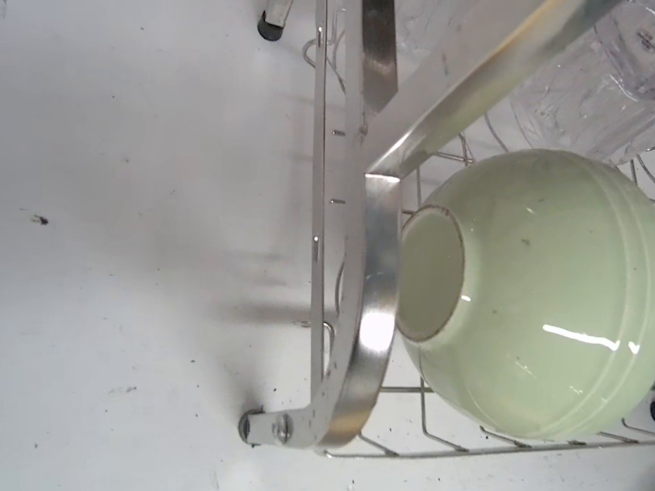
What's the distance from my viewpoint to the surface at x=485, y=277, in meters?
around 0.161 meters
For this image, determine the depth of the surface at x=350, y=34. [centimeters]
around 14.5 centimeters
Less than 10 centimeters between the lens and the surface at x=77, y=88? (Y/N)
N
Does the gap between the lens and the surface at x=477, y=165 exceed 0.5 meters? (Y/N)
N
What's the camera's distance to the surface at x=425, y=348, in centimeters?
around 17.9 centimeters
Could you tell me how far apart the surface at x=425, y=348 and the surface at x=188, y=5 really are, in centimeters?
around 24.0 centimeters
